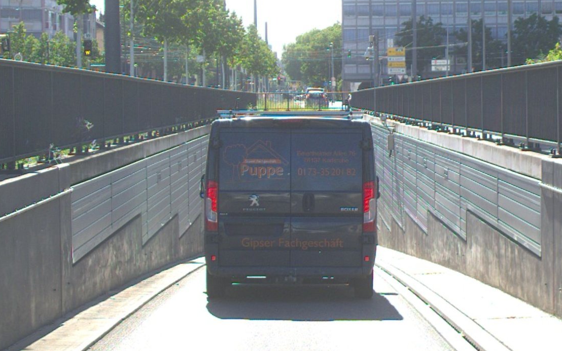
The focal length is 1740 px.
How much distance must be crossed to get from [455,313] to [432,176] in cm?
1826

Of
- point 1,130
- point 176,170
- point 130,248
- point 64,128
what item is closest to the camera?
point 1,130

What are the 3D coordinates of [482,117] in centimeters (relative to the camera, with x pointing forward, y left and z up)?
(2806, -326, 93)

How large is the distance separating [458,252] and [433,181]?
253 inches

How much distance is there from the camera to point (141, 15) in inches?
1657

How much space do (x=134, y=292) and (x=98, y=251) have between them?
2.31m

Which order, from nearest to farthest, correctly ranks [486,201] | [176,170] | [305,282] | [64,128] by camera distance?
1. [64,128]
2. [305,282]
3. [486,201]
4. [176,170]

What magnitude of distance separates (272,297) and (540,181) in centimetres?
377

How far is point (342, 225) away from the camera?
19703 mm

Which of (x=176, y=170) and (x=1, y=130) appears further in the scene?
(x=176, y=170)

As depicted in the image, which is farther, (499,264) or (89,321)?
(499,264)

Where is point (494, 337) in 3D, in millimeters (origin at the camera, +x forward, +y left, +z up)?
(15301, -1883, -1422)

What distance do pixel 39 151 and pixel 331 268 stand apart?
455cm

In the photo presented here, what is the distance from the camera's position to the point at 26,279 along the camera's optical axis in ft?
47.1

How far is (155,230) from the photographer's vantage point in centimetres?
2563

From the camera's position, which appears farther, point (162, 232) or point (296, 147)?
point (162, 232)

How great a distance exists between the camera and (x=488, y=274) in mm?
24859

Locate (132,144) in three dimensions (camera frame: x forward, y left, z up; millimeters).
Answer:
(24884, 2122, 436)

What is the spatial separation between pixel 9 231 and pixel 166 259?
1400 centimetres

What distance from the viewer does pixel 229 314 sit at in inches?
715

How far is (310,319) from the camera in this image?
17.5m

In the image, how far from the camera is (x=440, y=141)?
34953 mm

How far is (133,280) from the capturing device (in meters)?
22.5
